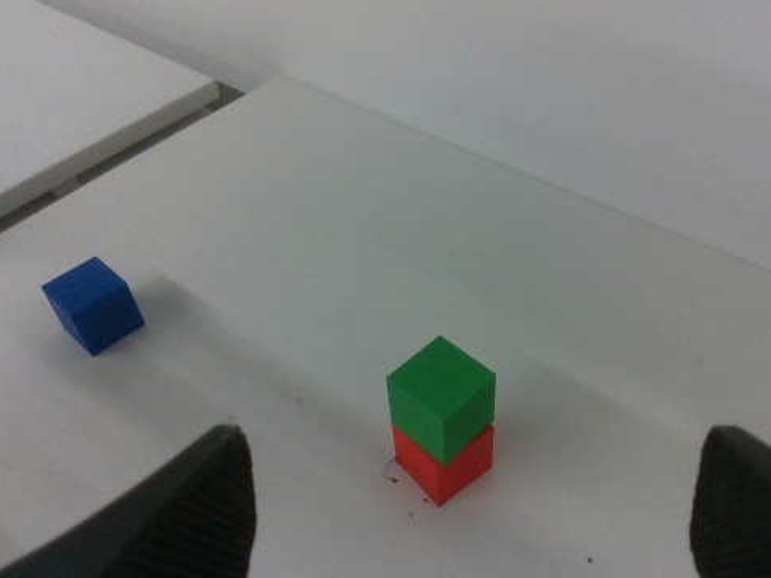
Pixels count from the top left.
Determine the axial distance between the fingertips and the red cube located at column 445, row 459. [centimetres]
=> 30
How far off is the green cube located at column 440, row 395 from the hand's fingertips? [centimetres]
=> 32
